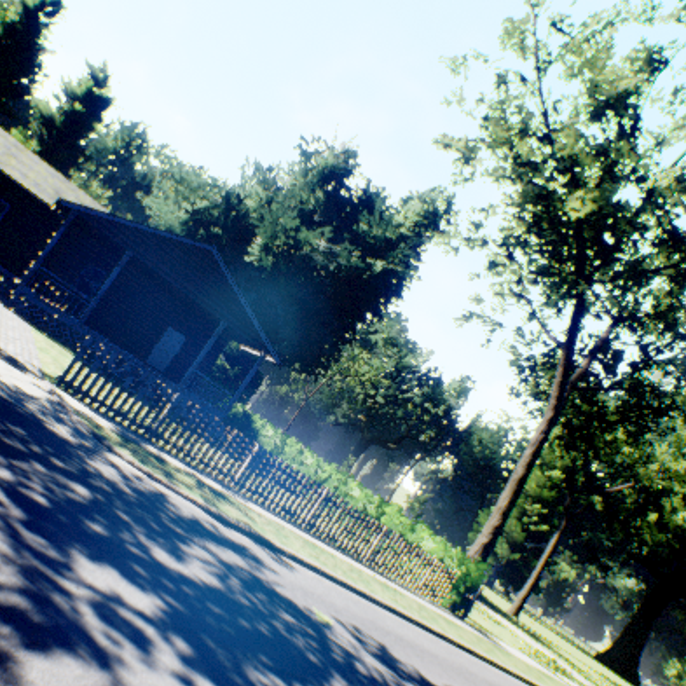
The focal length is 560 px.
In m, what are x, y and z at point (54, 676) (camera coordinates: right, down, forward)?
(-1.63, 1.88, 2.87)

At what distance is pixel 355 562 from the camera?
14428 mm

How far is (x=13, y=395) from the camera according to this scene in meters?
7.96

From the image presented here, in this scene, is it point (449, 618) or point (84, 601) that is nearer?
point (84, 601)

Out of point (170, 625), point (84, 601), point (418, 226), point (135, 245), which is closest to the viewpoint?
point (84, 601)

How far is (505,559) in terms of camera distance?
68.9 m

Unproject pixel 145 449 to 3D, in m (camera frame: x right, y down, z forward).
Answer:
(-3.90, 2.10, 10.47)

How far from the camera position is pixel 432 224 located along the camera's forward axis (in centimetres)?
4188

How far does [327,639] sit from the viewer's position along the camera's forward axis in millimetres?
6903

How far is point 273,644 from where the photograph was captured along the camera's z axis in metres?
5.50

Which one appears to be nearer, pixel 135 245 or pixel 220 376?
pixel 135 245

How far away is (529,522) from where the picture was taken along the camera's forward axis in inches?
2887

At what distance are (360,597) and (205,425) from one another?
16.6ft

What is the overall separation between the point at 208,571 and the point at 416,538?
14568 millimetres

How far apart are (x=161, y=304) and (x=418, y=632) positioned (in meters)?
20.9

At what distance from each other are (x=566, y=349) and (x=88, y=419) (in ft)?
60.6

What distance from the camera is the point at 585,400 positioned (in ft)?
79.7

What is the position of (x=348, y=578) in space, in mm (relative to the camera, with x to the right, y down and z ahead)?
(65, 4920, 11455)

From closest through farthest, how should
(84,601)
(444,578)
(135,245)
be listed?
1. (84,601)
2. (444,578)
3. (135,245)

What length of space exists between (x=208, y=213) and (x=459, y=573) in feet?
104

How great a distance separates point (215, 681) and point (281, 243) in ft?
117

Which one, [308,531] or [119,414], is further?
[308,531]

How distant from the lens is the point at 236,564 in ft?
24.2
